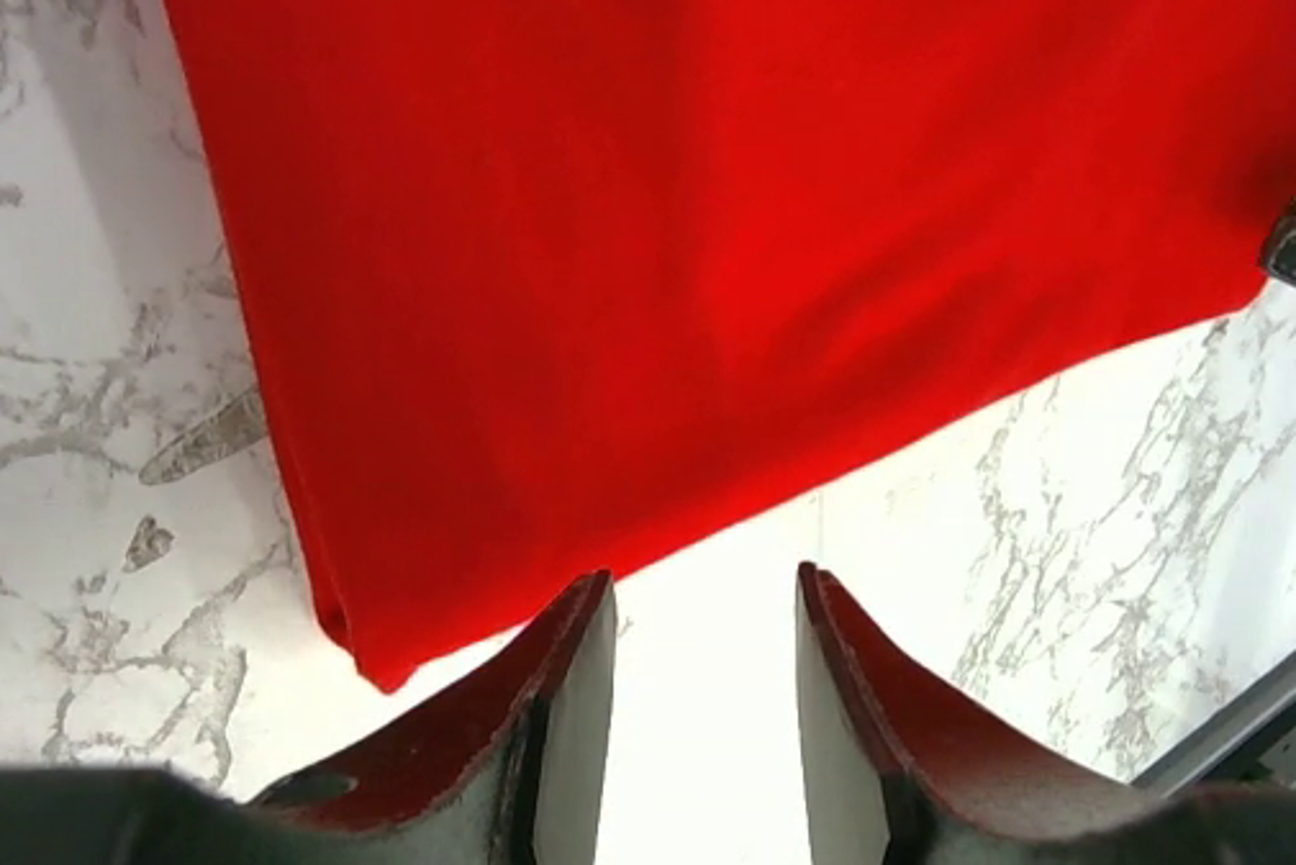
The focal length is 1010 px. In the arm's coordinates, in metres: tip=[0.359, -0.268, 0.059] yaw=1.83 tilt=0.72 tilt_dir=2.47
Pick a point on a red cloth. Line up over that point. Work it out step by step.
Red cloth: at (658, 178)
Where the gripper would land: (591, 504)
Gap right in the image ~ 0.015 m
Gap up in the image ~ 0.054 m
Image right, in the arm's axes = (cos(yaw), sin(yaw)) = (cos(1.83), sin(1.83)) = (-0.256, 0.967)
Image up, in the arm's axes = (-sin(yaw), cos(yaw)) = (-0.967, -0.256)
Move = gap right * image right + gap up * image up = 0.015 * (-0.256, 0.967) + 0.054 * (-0.967, -0.256) = (-0.056, 0.001) m
New position = tip + move = (0.359, -0.268) + (-0.056, 0.001) = (0.303, -0.267) m
Distance to move = sqrt((-0.056)**2 + 0.001**2) = 0.056 m
Already lined up (within 0.02 m)? 0.056 >= 0.02, so no
